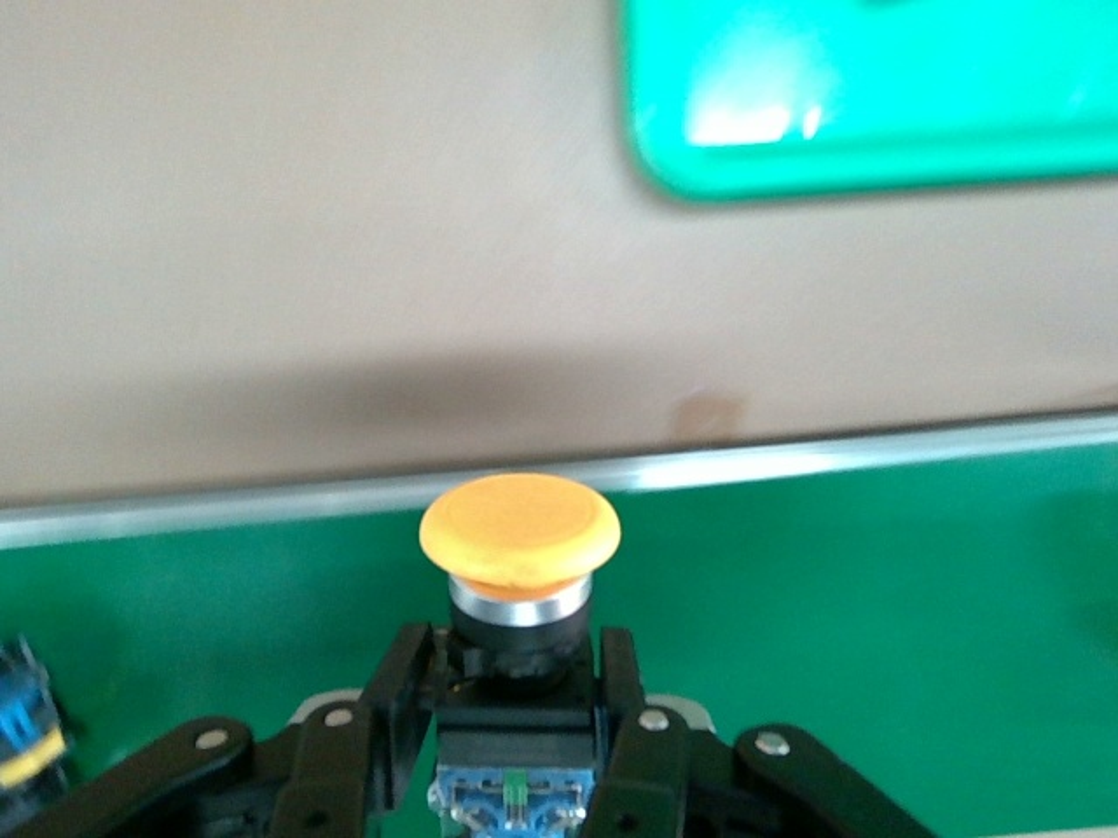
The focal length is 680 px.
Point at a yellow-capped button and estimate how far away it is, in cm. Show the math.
Location: (517, 536)
Edges: (420, 535), (619, 535)
Size in the image = 619 - 420 = 199 px
Real size ~ 4.1 cm
Distance from the camera = focal length * real size / size in the image = 680 * 4.1 / 199 = 14.0 cm
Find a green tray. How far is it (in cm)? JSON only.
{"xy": [759, 96], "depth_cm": 25.3}
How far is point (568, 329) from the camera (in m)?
0.273
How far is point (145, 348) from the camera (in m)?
0.272
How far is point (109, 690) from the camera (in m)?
0.234
